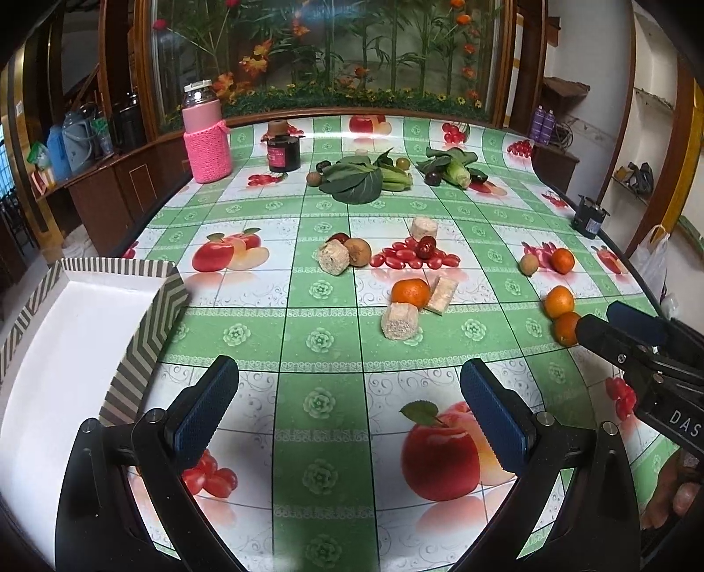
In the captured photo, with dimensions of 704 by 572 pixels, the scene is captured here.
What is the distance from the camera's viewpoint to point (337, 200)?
35.0cm

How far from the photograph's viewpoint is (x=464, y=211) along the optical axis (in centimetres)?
34.9

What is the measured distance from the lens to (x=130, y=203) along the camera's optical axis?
39.97 inches

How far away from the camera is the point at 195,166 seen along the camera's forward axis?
1.265ft

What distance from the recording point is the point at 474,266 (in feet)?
0.869

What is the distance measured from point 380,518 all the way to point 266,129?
656 mm

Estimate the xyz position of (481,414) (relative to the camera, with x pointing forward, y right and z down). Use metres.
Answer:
(0.086, 0.050, 0.048)

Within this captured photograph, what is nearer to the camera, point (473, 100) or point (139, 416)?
point (139, 416)

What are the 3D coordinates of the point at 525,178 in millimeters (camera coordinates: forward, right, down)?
(502, 416, -257)

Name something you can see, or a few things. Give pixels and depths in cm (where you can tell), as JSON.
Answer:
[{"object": "dark jar", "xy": [284, 152], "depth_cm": 40.4}, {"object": "pink-sleeved bottle", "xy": [206, 132], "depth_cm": 34.5}, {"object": "red date", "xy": [426, 247], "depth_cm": 26.3}, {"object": "white tray", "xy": [145, 317], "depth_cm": 15.0}, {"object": "small black box", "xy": [590, 217]}]

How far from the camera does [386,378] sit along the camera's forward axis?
178 millimetres

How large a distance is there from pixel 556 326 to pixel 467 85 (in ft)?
4.783

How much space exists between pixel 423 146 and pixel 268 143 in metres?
0.332

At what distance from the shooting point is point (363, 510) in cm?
11.5

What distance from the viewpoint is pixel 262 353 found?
0.623 feet

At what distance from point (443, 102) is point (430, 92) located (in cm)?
8.2

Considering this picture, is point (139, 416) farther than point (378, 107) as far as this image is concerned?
No
